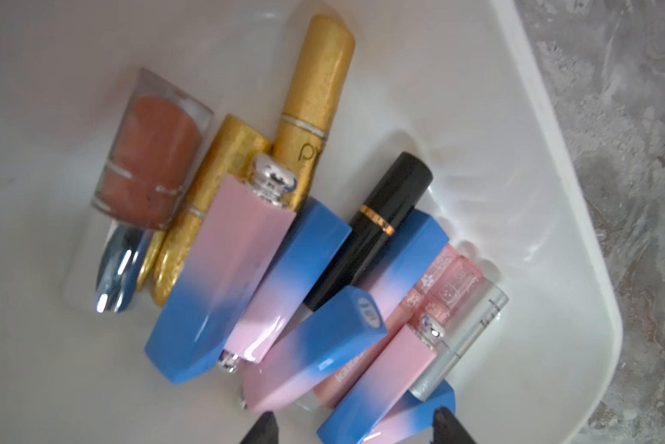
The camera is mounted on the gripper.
[request] What depth does the camera see the box seen at <574, 218> at? Use a full sentence.
[reply] The box seen at <574, 218> sits 4.0 inches from the camera.
[request] How far apart sideways are the gripper tips and the pink-and-blue lipstick seen at <401, 425>, and in what direction? Use a full sentence.
[reply] With respect to the gripper tips, the lateral displacement of the pink-and-blue lipstick seen at <401, 425> is 1.1 inches to the right.
[request] sideways + vertical offset from gripper axis to the box seen at <574, 218>
Use a full sentence.
[reply] To line the gripper up with the box seen at <574, 218>, it should move 3.1 inches to the right and 2.1 inches up.
[request] In the hand cam, gripper up or down to aim squarely at the pink-and-blue lipstick seen at <401, 425>? Use a full sentence.
[reply] To point straight at the pink-and-blue lipstick seen at <401, 425>, the robot's hand shifts in its camera picture down.
[request] From the tips of the fingers, how far forward along the approach axis is the pink-and-blue lipstick seen at <401, 425>? Use a full sentence.
[reply] The approach depth from the fingertips to the pink-and-blue lipstick seen at <401, 425> is about 1.9 inches.
